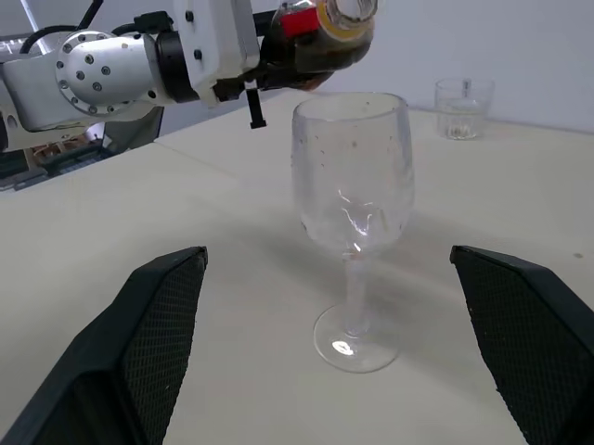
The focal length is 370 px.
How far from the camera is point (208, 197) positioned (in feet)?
1.611

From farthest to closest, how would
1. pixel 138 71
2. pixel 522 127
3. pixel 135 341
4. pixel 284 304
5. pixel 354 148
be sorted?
pixel 522 127 → pixel 284 304 → pixel 138 71 → pixel 354 148 → pixel 135 341

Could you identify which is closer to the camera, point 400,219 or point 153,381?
point 153,381

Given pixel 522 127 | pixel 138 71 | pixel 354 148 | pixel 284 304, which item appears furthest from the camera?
pixel 522 127

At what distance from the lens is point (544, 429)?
0.067m

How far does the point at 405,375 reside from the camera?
9.74 inches

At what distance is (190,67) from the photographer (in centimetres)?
21.2

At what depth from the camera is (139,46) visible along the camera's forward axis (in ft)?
0.778

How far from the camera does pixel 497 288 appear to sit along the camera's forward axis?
0.082 meters

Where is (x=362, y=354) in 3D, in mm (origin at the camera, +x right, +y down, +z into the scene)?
(50, 96, 264)

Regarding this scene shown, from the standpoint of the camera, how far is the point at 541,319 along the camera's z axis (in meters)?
0.068

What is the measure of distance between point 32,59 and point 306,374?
11.08 inches

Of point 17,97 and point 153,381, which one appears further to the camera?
point 17,97

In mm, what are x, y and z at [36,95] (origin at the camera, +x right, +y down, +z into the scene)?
(-174, -86, 247)

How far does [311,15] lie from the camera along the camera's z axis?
207mm

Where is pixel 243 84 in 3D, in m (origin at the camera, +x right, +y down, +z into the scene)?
(-0.034, -0.095, 0.253)

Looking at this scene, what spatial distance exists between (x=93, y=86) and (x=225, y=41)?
0.115 metres

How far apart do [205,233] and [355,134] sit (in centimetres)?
28.3

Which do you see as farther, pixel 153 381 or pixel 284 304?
pixel 284 304

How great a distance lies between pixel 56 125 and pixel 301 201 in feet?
0.614

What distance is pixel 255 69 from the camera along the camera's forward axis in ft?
0.817

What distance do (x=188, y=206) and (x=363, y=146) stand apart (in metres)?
0.347

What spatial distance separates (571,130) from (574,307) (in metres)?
0.604
